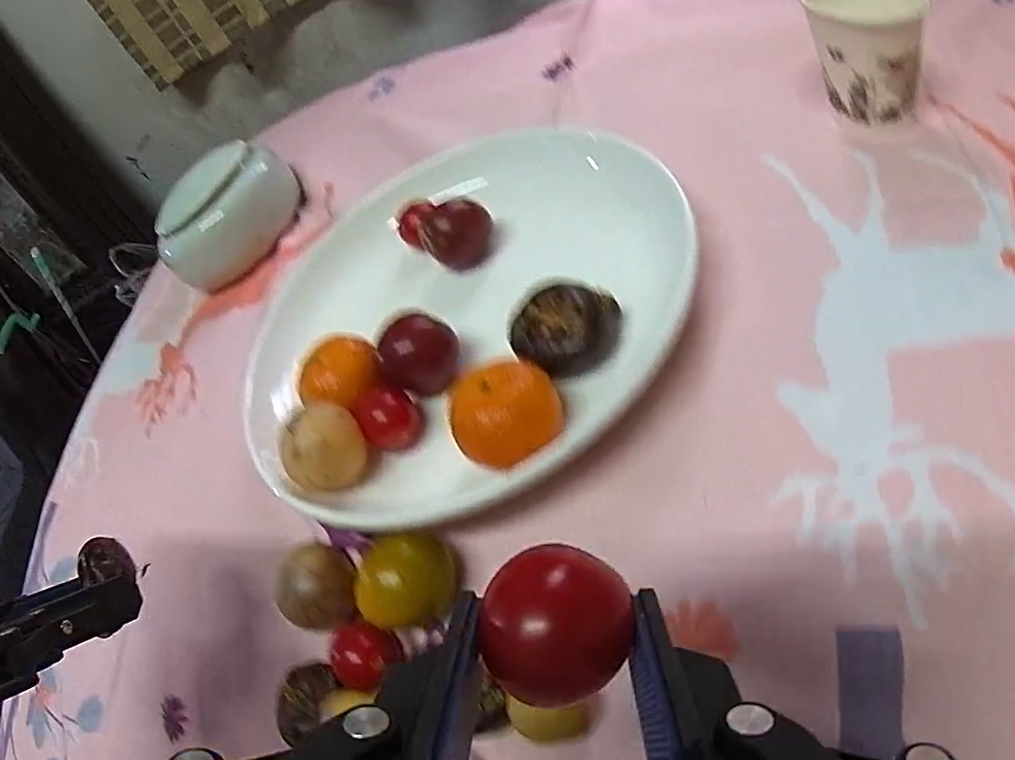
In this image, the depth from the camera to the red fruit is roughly 10.6 cm.
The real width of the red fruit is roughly 2.9 cm.
